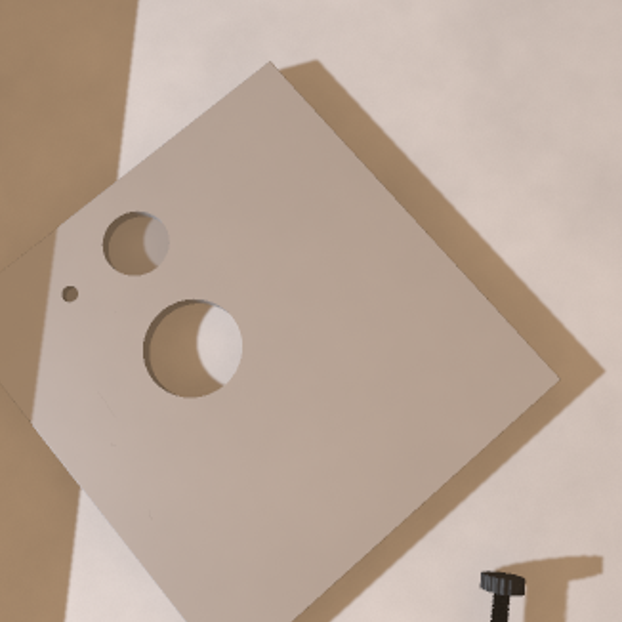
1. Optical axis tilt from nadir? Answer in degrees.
11°
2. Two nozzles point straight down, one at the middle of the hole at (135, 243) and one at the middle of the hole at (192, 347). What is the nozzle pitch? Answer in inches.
2 in
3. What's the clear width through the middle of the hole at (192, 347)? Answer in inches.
2 in
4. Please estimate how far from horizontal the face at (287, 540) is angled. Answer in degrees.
0°
